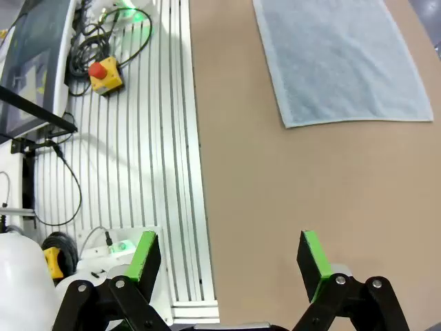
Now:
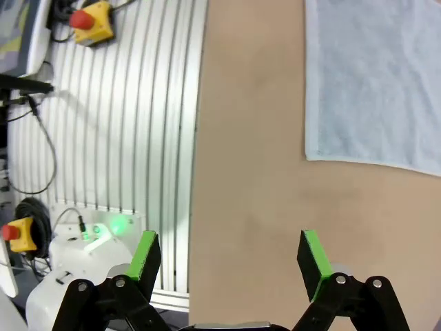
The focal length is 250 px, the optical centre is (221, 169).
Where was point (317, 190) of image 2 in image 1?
[302, 150]
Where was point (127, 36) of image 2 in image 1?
[134, 84]
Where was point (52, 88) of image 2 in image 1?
[76, 129]
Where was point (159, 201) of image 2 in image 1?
[177, 210]
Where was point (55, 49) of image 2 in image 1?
[73, 102]
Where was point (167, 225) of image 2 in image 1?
[187, 233]
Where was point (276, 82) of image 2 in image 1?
[250, 80]
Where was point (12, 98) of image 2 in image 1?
[37, 143]
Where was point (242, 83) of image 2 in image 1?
[225, 86]
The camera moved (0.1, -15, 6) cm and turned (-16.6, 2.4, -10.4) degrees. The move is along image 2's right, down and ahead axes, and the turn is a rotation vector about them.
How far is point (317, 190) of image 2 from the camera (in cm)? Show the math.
In image 1: (302, 150)
Lens distortion: too large to triangulate
Depth by eye ≈ 32.1 cm
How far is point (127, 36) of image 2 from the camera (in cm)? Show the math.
In image 1: (134, 84)
Lens distortion: too large to triangulate
Depth by eye ≈ 44.1 cm
